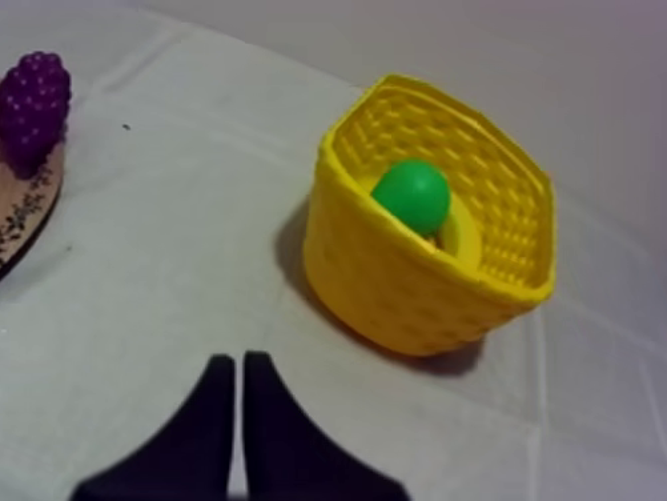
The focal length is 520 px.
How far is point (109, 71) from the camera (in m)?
0.485
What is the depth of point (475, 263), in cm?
40.2
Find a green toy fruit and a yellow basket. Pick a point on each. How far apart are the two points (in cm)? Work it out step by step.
Green toy fruit: at (410, 192), depth ≈ 40.1 cm
Yellow basket: at (420, 297), depth ≈ 29.4 cm
Difference in the image plane ≈ 7.9 cm
Depth difference = 40.1 - 29.4 = 10.7 cm
Straight-line distance = √(difference in the image plane² + depth difference²) = √(7.9² + 10.7²) = 13.3 cm
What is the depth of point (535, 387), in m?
0.368
